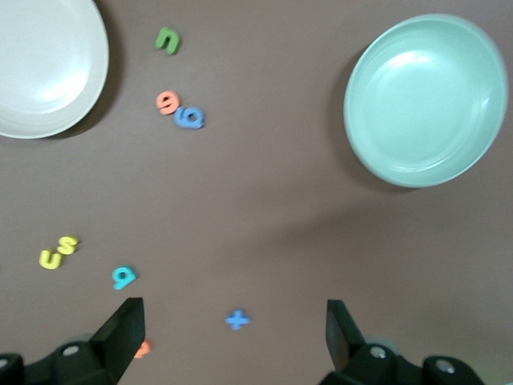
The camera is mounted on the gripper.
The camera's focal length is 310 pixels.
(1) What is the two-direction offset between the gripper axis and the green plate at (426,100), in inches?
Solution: Right by 8.9 in, up by 5.9 in
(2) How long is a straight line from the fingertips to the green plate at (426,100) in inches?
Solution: Around 14.4 in
